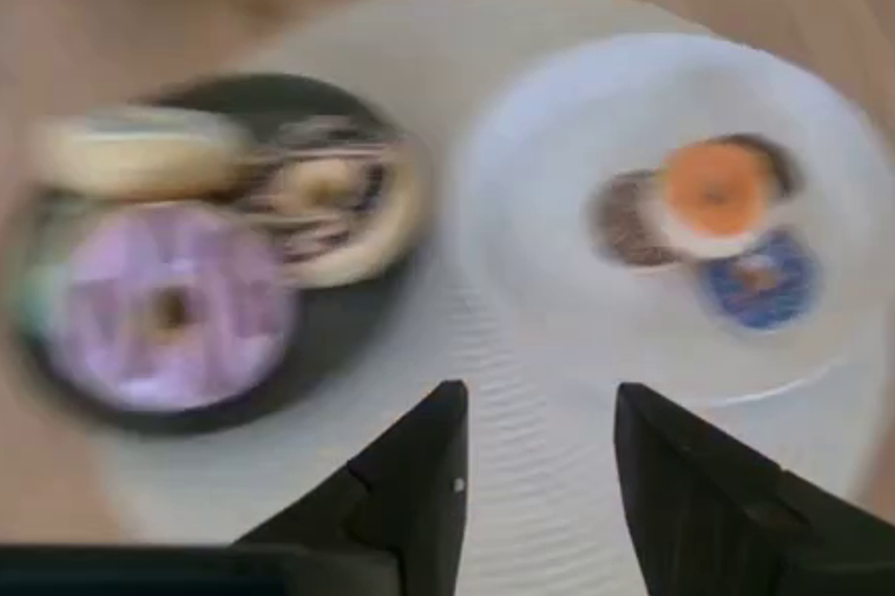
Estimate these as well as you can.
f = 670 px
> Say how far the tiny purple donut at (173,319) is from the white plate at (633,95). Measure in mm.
235
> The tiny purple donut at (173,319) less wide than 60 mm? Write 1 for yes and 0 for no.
0
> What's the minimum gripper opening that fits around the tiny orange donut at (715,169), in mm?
41
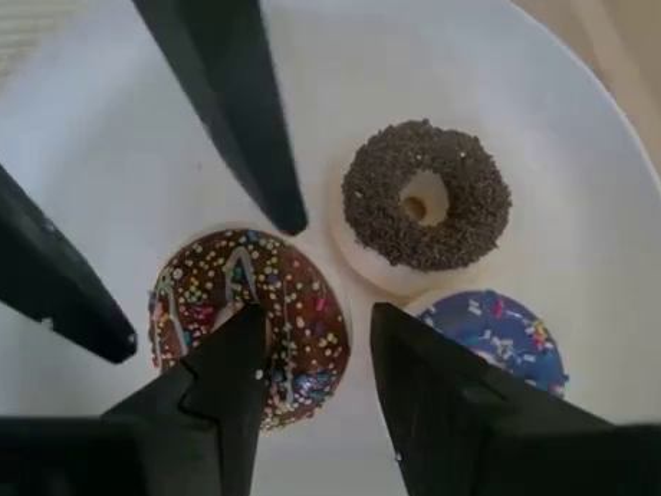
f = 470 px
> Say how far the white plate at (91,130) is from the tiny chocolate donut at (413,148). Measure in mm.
90
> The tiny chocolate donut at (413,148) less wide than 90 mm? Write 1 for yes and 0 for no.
1
